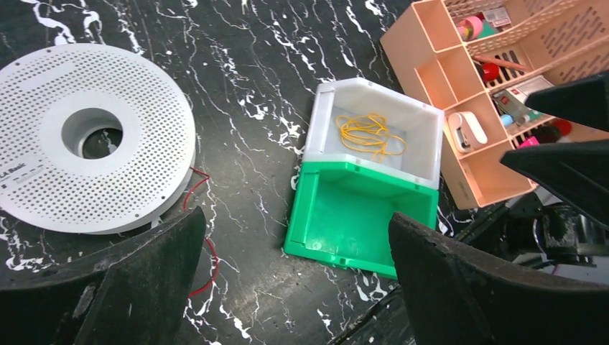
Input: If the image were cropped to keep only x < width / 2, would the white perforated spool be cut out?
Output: no
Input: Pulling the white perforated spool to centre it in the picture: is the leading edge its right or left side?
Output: right
